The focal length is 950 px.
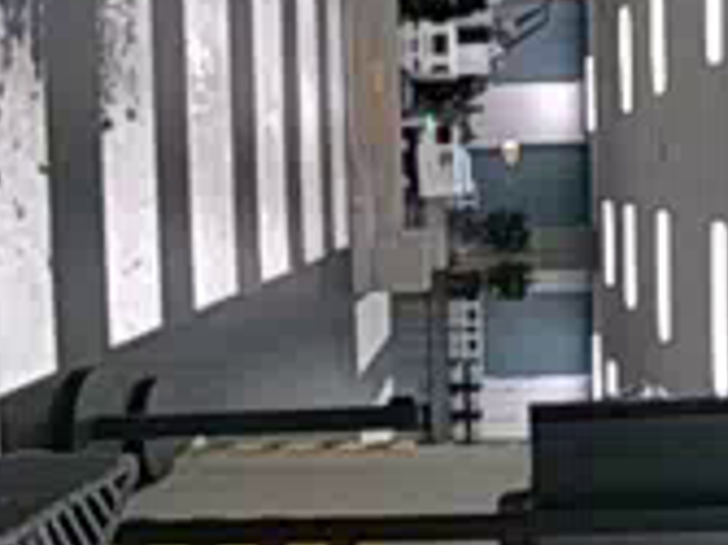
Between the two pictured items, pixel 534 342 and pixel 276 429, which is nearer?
pixel 276 429

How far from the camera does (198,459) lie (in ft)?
10.664

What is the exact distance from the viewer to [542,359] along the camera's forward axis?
439.36 inches

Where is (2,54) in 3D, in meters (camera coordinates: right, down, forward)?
(-0.811, -0.499, 2.209)

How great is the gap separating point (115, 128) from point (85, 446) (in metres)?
0.901

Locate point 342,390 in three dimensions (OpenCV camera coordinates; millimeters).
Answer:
(-124, 788, 6524)

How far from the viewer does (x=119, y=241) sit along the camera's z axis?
2.846m

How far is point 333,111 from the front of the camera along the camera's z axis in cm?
622.6

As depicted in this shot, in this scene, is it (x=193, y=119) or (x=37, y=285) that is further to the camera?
(x=193, y=119)

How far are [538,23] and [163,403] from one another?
26.658ft

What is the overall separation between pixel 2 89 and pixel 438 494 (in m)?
1.593

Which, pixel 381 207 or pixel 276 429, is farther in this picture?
pixel 381 207

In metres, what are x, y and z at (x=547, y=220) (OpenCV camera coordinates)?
(2.184, -0.626, 11.003)

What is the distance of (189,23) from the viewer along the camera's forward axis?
346.7 cm

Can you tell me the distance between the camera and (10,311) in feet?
7.396

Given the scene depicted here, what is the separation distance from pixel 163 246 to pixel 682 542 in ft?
6.552

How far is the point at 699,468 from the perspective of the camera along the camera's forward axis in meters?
1.753

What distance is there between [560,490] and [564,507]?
3.6 centimetres

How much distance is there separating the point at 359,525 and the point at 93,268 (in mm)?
1251

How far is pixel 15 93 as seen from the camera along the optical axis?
2.268 meters

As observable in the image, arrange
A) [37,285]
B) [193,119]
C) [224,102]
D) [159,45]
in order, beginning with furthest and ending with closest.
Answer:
[224,102] > [193,119] > [159,45] > [37,285]

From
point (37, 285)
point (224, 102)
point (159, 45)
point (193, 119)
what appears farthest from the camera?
point (224, 102)

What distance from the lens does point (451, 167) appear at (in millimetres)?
9526
